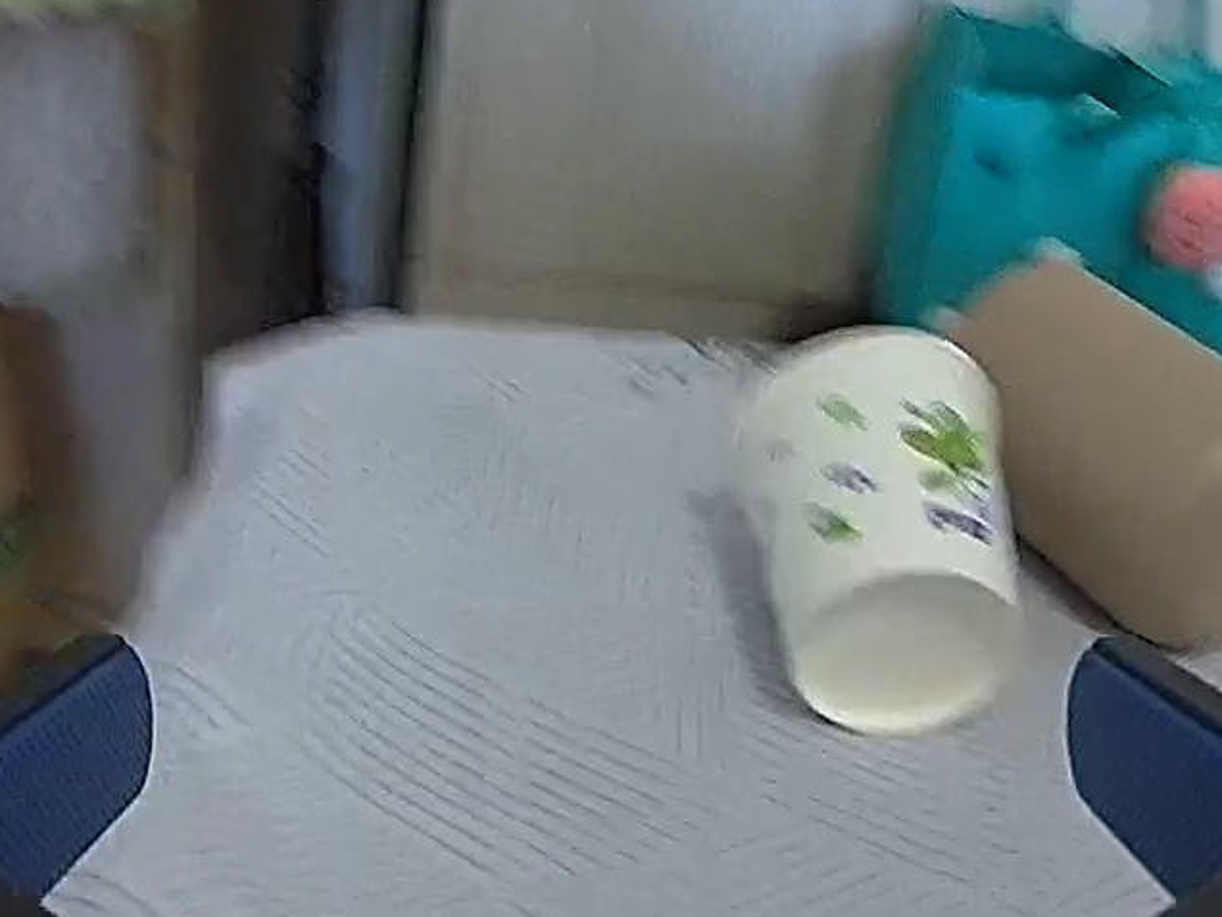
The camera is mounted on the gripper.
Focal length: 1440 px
1. The cup near (x=869, y=475) — how wide is it in reality?
A) 0.057 m B) 0.029 m
A)
2. How long is it, the cup near (x=869, y=475)?
A) 0.100 m B) 0.255 m C) 0.160 m D) 0.063 m
A)
